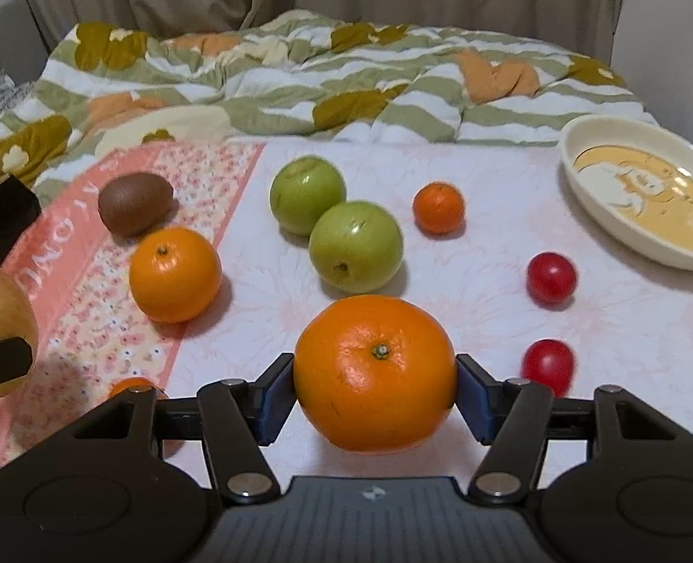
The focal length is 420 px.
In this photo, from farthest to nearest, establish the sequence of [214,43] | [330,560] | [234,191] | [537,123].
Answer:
1. [214,43]
2. [537,123]
3. [234,191]
4. [330,560]

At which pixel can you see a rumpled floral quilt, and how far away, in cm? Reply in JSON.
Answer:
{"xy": [253, 76], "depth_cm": 84.7}

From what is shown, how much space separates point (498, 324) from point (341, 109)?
61.5 cm

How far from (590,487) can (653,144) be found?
422 mm

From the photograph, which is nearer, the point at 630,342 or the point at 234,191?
the point at 630,342

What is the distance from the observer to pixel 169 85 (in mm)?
855

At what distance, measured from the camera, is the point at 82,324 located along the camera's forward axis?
24.9 centimetres

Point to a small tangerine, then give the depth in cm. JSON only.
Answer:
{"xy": [439, 207], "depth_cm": 26.8}

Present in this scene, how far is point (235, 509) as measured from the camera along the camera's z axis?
5.3cm

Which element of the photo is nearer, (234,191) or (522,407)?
(522,407)

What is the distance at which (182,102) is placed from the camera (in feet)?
2.74

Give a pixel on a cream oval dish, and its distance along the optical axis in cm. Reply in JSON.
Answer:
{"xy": [655, 195], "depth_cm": 29.2}

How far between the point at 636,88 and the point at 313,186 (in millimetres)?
1254

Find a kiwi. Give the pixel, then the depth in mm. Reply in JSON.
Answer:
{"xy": [135, 201], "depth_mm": 287}

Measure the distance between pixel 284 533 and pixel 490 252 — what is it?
25.2 centimetres

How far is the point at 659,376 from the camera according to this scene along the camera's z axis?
196mm

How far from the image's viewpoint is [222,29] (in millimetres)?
1199

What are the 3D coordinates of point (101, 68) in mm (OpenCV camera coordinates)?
(-645, -537, 857)

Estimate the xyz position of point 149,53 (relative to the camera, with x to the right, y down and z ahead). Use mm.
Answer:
(-508, -566, 871)

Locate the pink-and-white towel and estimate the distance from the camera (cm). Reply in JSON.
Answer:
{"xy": [649, 343], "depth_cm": 21.2}

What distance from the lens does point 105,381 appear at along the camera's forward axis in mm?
221

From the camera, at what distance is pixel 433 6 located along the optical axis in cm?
117.7
